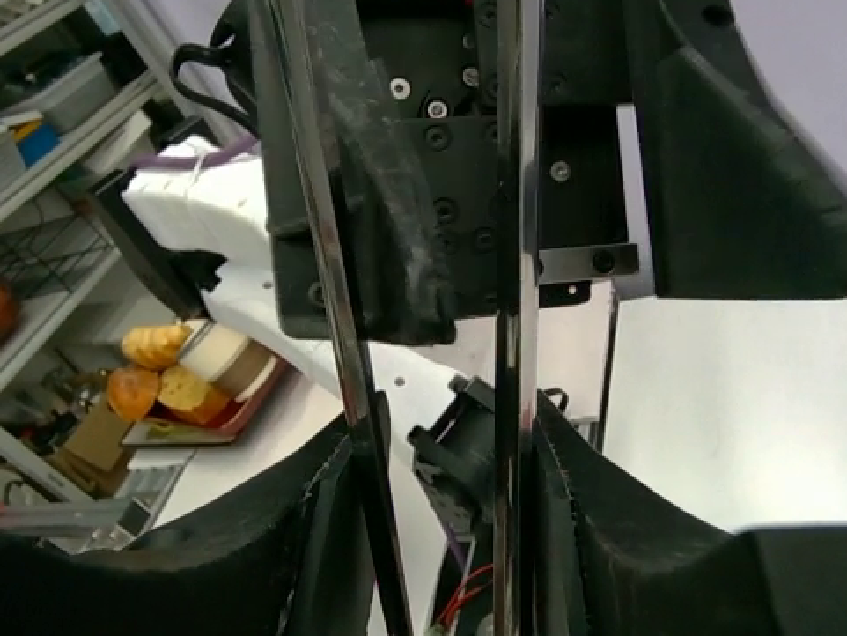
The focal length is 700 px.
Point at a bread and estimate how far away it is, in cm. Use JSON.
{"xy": [187, 395], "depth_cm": 72.1}
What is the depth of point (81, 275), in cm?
177.0
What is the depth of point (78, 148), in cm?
175.0
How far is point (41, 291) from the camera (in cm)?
179.3
